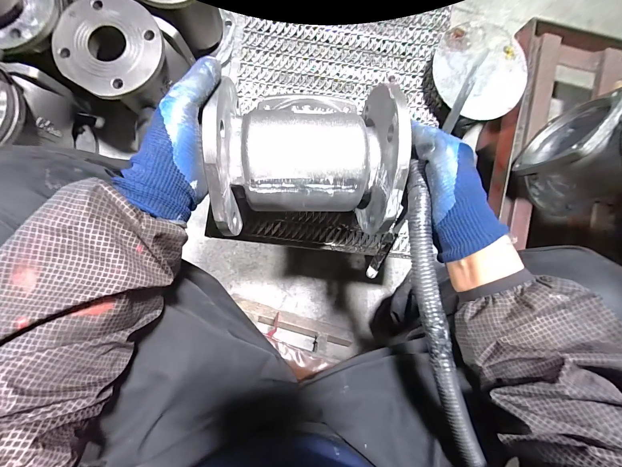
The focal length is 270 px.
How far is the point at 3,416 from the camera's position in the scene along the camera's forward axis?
15.7 centimetres

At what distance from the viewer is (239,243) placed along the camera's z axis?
2.159 feet

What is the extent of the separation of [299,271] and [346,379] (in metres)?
0.368

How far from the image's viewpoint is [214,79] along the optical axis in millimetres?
243

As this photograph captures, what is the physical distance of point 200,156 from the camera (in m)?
0.240

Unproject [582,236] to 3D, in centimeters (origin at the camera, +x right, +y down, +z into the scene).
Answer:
(62.1, 0.8, 61.8)

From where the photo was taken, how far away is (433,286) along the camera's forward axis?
244 millimetres

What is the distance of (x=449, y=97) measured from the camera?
45.4 cm

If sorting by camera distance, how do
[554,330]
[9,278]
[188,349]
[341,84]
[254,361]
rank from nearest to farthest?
[9,278] → [554,330] → [188,349] → [254,361] → [341,84]

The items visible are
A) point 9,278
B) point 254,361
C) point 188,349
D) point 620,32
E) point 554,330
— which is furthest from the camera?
point 620,32

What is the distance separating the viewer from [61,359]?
18.1cm

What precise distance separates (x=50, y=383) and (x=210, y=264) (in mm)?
479

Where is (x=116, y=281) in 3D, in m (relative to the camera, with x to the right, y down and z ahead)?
(-0.138, 0.034, 0.192)

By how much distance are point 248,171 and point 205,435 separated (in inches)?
10.52

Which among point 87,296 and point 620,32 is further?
point 620,32

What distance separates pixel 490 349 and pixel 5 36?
31.38 inches

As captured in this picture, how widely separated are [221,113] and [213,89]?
21mm

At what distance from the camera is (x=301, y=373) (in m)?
0.413

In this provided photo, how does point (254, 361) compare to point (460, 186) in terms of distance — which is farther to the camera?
point (254, 361)

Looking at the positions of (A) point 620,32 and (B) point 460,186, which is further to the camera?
(A) point 620,32

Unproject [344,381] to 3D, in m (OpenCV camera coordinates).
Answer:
(0.040, 0.173, 0.317)

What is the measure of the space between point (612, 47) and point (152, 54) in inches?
38.11

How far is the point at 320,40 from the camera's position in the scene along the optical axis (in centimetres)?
49.2
